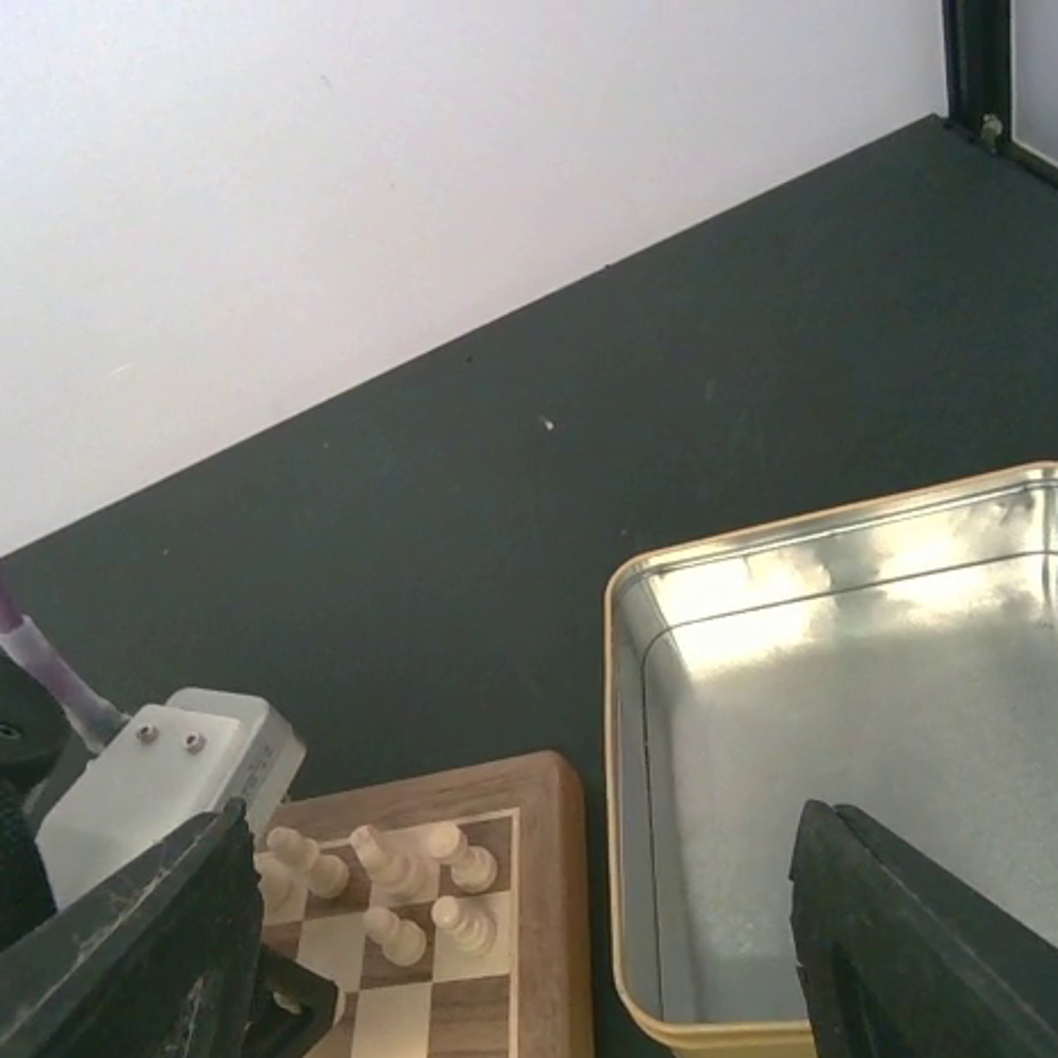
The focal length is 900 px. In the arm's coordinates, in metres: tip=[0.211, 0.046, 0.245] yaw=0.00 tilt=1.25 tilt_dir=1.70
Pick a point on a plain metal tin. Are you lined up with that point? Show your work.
Plain metal tin: at (961, 660)
Spot straight below the gripper: below the image
Gap right in the image ≈ 0.088 m
Gap up in the image ≈ 0.168 m
Image right, in the arm's axes = (cos(yaw), sin(yaw)) = (cos(0.00), sin(0.00)) = (1.000, 0.000)
Image up, in the arm's axes = (-sin(yaw), cos(yaw)) = (0.000, 1.000)
Move = gap right * image right + gap up * image up = 0.088 * (1.000, 0.000) + 0.168 * (0.000, 1.000) = (0.088, 0.168) m
Target = tip + move = (0.211, 0.046) + (0.088, 0.168) = (0.299, 0.214) m
Distance to move = sqrt(0.088^2 + 0.168^2) = 0.190 m
Lined up (within 0.02 m)? 0.190 >= 0.02, so no
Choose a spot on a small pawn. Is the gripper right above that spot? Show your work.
Small pawn: at (400, 936)
Spot straight below the gripper: below the image
Gap right in the image ≈ -0.130 m
Gap up in the image ≈ 0.081 m
Image right, in the arm's axes = (cos(yaw), sin(yaw)) = (cos(0.00), sin(0.00)) = (1.000, 0.000)
Image up, in the arm's axes = (-sin(yaw), cos(yaw)) = (0.000, 1.000)
Move = gap right * image right + gap up * image up = -0.130 * (1.000, 0.000) + 0.081 * (0.000, 1.000) = (-0.130, 0.081) m
Target = tip + move = (0.211, 0.046) + (-0.130, 0.081) = (0.081, 0.127) m
Distance to move = sqrt((-0.130)^2 + 0.081^2) = 0.153 m
Lined up (within 0.02 m)? 0.153 >= 0.02, so no
